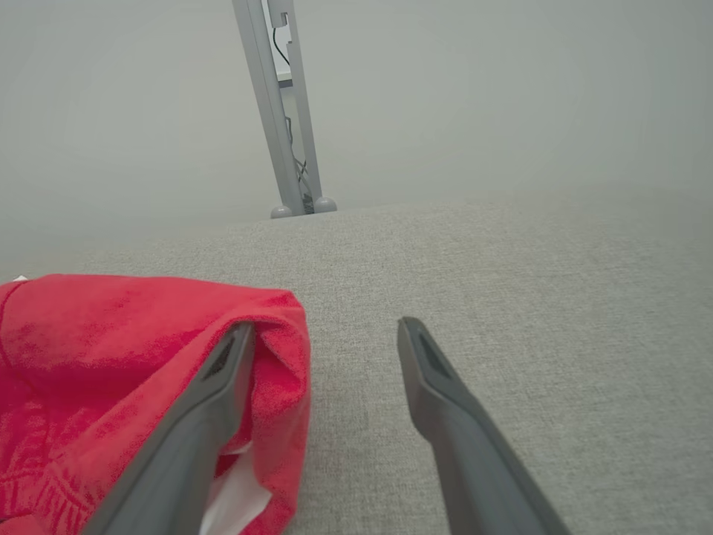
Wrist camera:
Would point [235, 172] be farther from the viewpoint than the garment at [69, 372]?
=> Yes
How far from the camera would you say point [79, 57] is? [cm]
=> 47.5 centimeters
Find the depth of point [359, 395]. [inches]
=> 6.7 inches
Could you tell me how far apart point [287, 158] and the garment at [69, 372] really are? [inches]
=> 20.4 inches
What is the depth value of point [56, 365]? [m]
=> 0.122 meters
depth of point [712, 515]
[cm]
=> 12.6 centimeters
